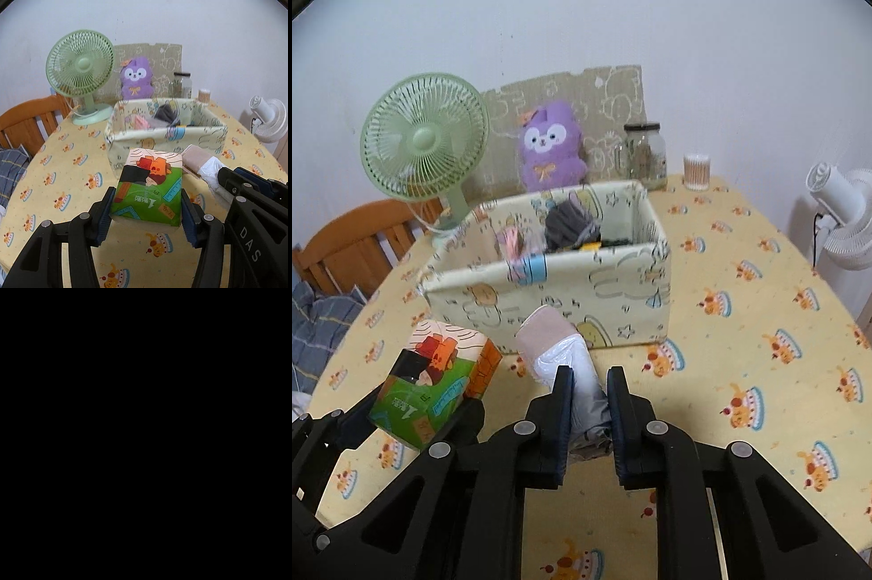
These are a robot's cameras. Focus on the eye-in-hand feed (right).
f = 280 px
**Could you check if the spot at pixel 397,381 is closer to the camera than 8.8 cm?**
no

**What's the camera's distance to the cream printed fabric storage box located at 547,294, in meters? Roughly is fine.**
0.20 m

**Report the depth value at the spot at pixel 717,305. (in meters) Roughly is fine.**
0.25 m

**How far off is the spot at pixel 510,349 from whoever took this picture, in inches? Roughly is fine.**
9 in

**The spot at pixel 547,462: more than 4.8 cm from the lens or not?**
yes

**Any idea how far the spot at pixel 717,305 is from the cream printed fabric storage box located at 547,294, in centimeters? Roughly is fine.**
17 cm

